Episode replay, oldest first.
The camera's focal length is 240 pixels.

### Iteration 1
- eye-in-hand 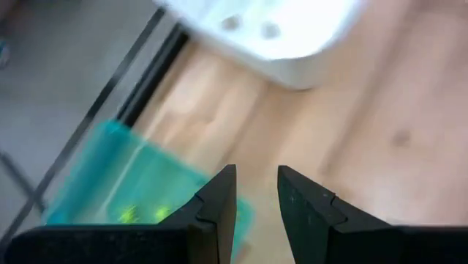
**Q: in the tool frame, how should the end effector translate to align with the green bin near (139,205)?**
left: 126 millimeters, down: 120 millimeters

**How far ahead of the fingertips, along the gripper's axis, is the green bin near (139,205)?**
138 millimeters


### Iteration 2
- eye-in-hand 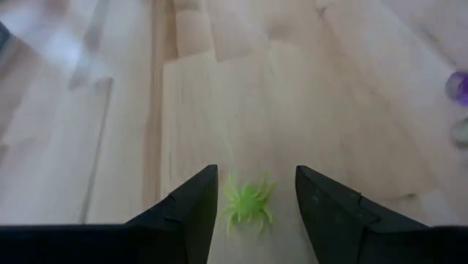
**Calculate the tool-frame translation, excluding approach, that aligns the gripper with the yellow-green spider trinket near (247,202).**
left: 5 millimeters, down: 15 millimeters

